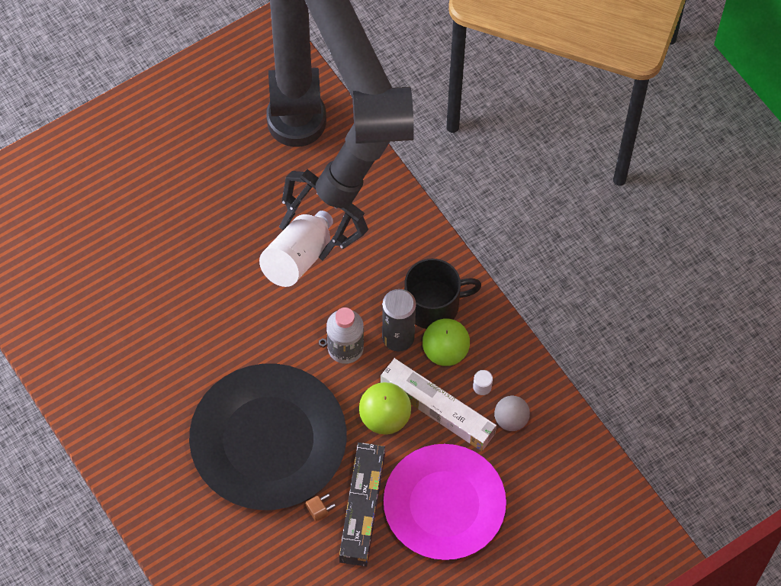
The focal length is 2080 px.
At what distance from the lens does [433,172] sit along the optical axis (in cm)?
447.2

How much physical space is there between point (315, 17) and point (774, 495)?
1.639 meters

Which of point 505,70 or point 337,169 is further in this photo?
point 505,70

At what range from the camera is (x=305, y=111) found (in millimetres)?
3484

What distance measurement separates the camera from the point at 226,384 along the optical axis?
11.026 ft

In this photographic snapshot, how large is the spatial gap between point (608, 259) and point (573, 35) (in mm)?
539

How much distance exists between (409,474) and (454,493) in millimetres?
78

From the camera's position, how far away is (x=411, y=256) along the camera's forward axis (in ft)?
11.419

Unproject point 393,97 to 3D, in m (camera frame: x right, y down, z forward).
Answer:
(0.005, -0.282, 2.995)

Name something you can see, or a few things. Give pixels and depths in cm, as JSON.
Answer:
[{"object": "ball", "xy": [512, 413], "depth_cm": 330.0}, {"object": "box", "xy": [362, 504], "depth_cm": 325.1}]

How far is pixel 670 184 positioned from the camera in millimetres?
4464

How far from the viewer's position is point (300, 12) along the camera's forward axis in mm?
3257

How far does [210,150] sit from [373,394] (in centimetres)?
56.3

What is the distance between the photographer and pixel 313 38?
461.7cm

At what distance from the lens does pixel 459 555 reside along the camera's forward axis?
3236 millimetres

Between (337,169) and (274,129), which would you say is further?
(274,129)

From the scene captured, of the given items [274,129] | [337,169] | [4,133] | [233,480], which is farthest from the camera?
[4,133]

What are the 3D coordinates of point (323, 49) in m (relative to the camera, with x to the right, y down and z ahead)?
(-0.150, -0.539, 4.604)
